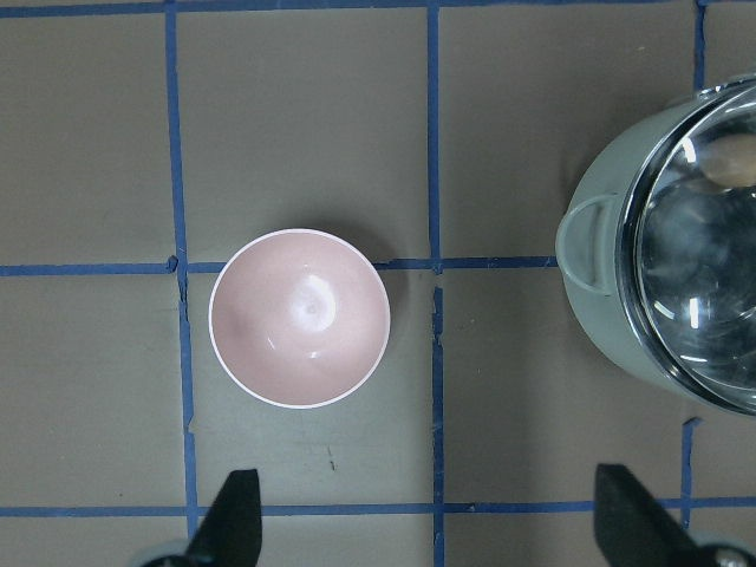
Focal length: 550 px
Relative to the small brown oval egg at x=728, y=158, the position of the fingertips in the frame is lower.
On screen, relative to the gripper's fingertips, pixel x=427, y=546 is lower.
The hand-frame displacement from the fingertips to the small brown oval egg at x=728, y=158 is 26.4 cm to the right, 12.9 cm up and 28.7 cm forward.
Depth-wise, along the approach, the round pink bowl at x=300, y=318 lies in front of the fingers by 35.2 cm.
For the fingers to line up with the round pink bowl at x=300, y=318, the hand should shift 8.8 cm to the left.
